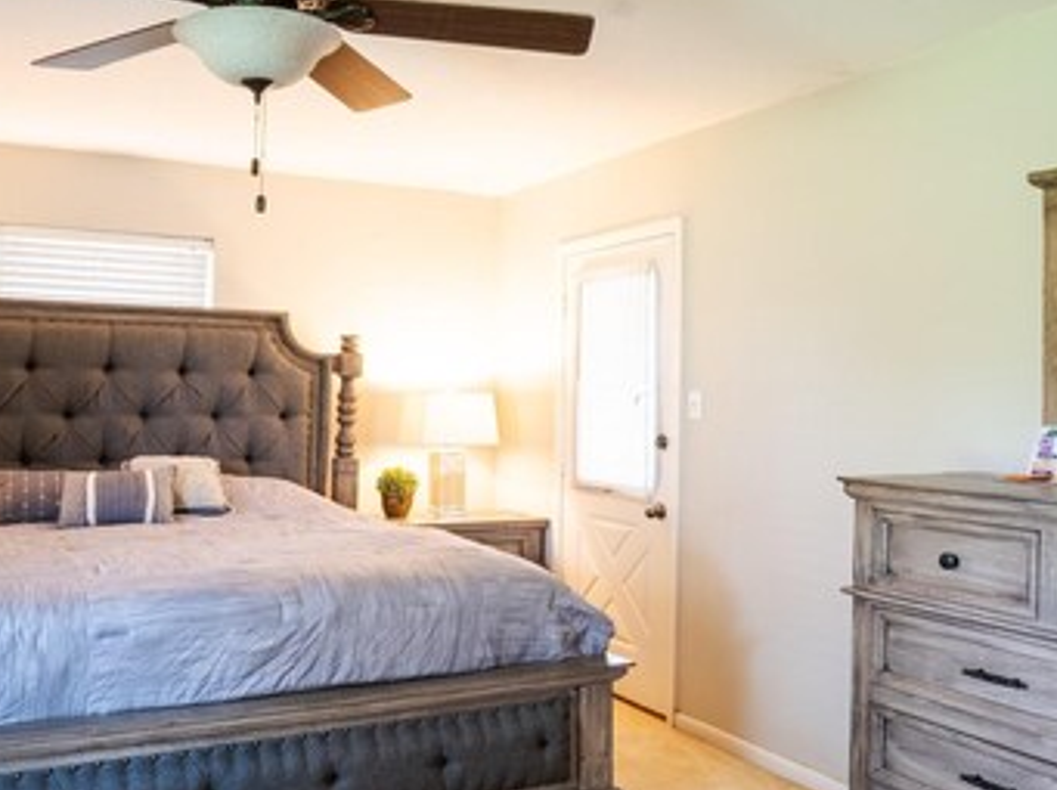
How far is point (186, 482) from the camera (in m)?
4.28
